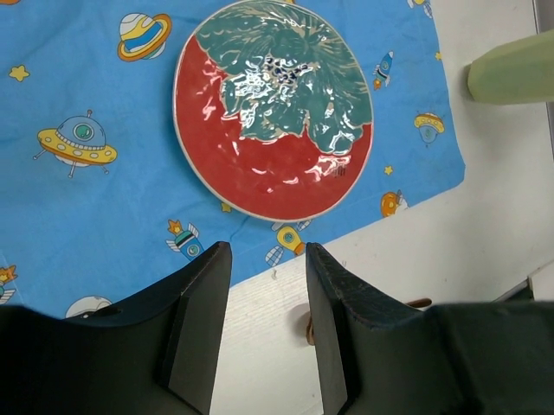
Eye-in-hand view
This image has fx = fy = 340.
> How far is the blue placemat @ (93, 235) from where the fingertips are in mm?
198mm
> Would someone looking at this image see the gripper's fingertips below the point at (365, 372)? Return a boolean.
false
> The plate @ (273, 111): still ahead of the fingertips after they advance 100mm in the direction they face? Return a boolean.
true
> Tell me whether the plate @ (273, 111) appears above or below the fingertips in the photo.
above
